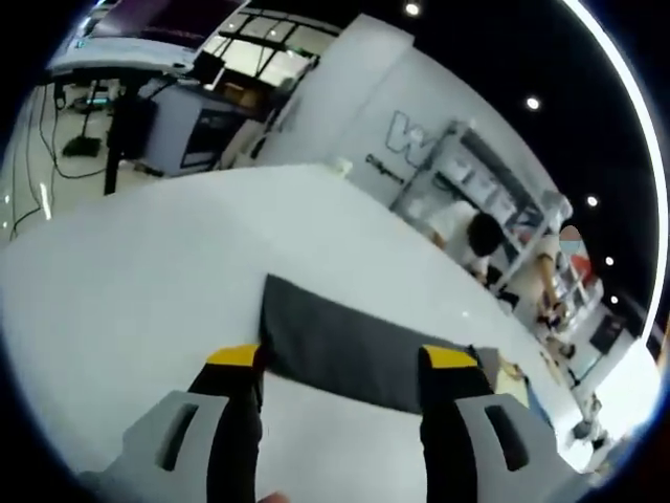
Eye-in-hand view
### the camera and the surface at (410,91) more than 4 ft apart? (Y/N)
Y.

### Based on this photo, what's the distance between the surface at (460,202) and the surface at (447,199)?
Around 4.2 ft, point to point.

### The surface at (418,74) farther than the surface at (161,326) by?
Around 6.3 ft, I think.

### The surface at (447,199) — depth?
It's roughly 7.7 ft from the lens.

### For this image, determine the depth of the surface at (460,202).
Approximately 4.0 ft.

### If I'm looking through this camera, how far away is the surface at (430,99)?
I'd say 7.0 ft.

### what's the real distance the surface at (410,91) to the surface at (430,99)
Straight line: 0.9 ft.

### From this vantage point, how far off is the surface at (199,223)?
0.6 ft or so.

